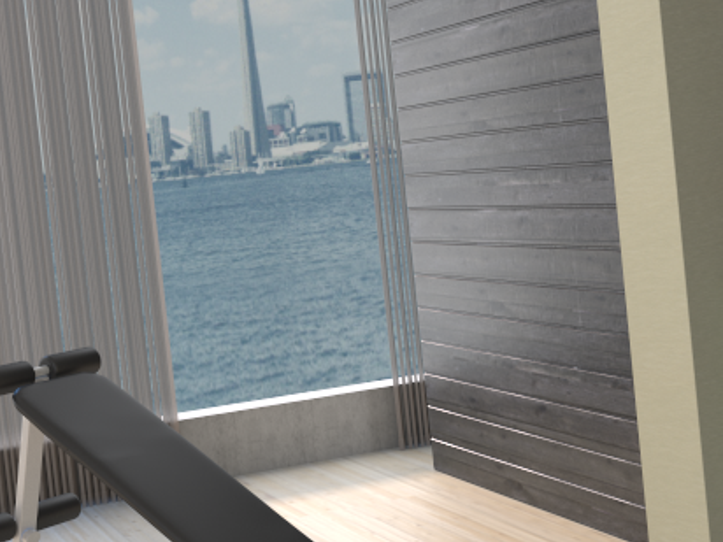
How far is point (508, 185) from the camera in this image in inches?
201

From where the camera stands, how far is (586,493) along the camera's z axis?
488 centimetres

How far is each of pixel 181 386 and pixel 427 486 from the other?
31132 mm

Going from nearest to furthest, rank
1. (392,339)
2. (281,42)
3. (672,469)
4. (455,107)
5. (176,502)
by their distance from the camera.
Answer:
(672,469), (176,502), (455,107), (392,339), (281,42)

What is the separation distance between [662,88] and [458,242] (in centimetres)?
295

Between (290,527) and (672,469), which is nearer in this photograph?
(672,469)

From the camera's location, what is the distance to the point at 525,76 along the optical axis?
4.91 meters

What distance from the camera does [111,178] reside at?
5990 mm

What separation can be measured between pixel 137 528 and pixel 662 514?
3.08 metres

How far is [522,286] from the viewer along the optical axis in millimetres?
5114

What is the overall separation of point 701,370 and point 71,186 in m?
3.72

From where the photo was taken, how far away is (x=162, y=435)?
4.34m

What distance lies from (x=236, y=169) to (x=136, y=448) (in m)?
31.8

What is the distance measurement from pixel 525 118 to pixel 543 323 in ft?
2.17

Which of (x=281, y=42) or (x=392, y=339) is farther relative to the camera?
(x=281, y=42)

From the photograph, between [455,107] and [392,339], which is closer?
[455,107]

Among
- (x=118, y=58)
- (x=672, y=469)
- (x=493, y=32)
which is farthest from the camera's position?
(x=118, y=58)

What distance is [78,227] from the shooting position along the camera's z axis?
595cm

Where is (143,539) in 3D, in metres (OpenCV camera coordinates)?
(-0.75, 0.92, 5.35)

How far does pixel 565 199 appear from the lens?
477 cm

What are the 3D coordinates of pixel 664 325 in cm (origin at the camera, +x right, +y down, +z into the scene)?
(52, 9, 269)

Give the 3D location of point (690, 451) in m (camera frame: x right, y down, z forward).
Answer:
(0.56, 0.31, 2.67)

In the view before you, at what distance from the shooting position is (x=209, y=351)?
36.3 m
